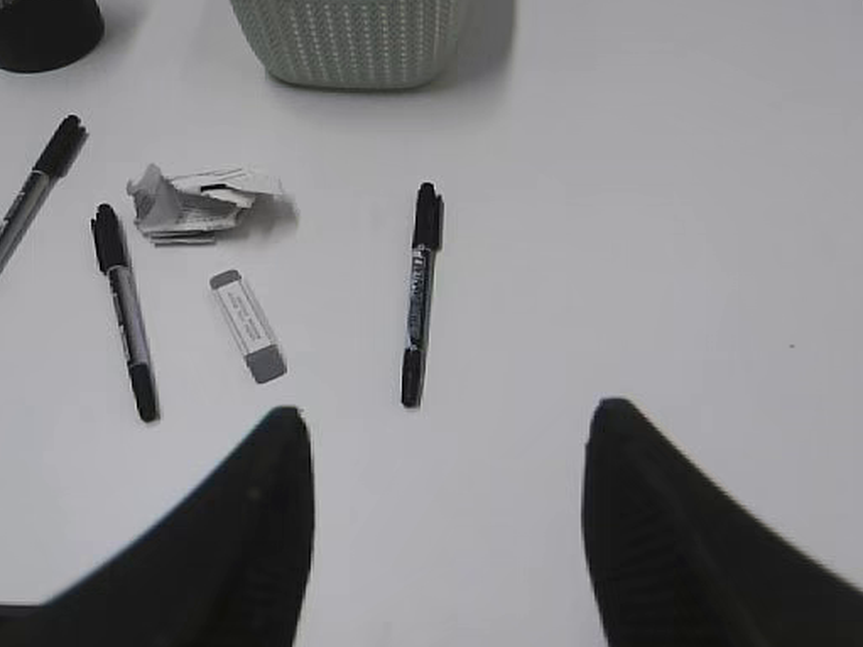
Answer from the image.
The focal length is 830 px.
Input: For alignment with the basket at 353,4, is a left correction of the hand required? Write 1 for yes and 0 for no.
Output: 1
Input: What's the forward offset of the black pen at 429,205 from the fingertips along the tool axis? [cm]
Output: 32.7 centimeters
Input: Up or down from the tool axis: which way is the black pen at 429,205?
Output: down
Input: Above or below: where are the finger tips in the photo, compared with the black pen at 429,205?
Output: below
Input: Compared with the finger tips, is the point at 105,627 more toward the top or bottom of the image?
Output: bottom
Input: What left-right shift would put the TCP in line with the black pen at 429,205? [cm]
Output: left: 0.7 centimeters
